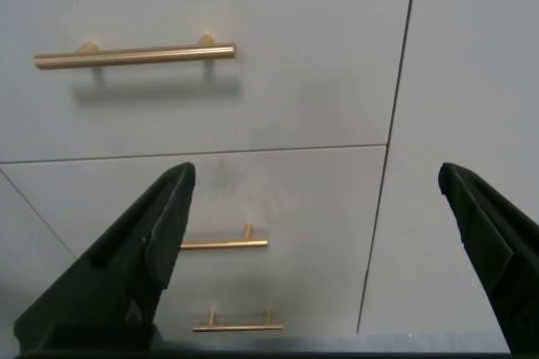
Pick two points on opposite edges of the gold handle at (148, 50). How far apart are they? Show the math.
Real size ≈ 15.5 cm
Endpoints: (34, 57), (235, 45)
Size in the image = sqrt((235 - 34)^2 + (57 - 45)^2) = 201 px
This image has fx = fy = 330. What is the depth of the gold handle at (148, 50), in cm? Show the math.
Depth = focal length * real size / size in the image = 330 * 15.5 / 201 = 25.4 cm
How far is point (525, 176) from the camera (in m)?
0.41
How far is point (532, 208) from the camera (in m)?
0.45
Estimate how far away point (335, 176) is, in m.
0.39
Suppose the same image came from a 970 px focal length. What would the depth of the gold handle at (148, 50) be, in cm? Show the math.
Depth = focal length * real size / size in the image = 970 * 15.5 / 201 = 74.8 cm
